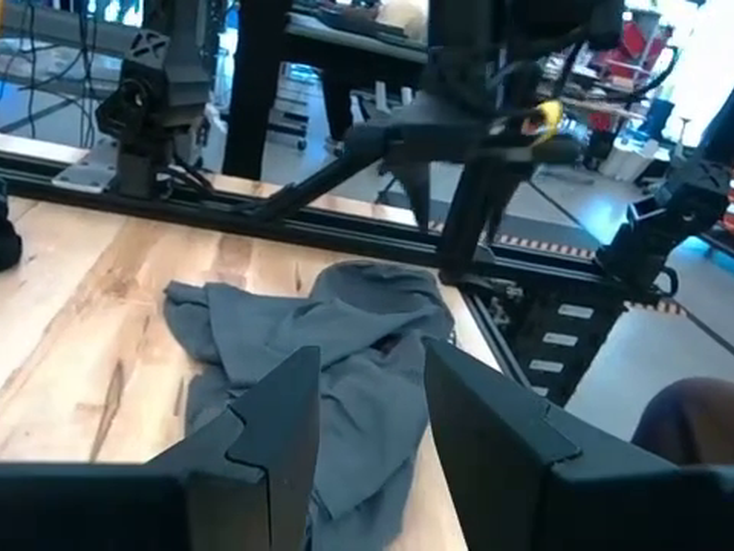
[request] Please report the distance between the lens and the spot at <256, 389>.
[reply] Approx. 0.078 m.
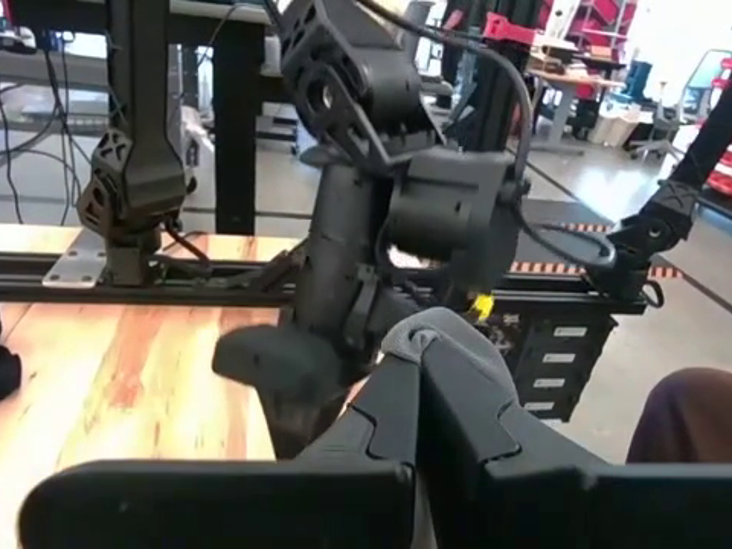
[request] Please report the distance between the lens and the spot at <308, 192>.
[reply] Approx. 2.768 m.
